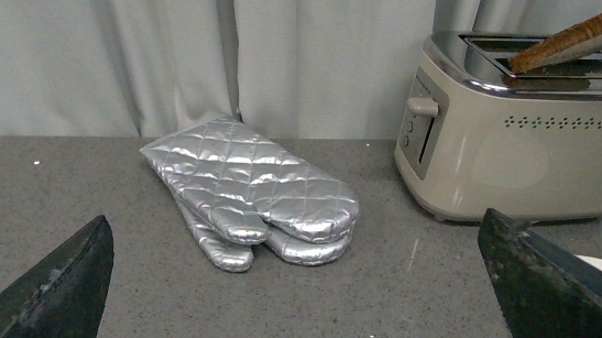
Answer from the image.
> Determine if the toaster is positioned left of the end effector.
nope
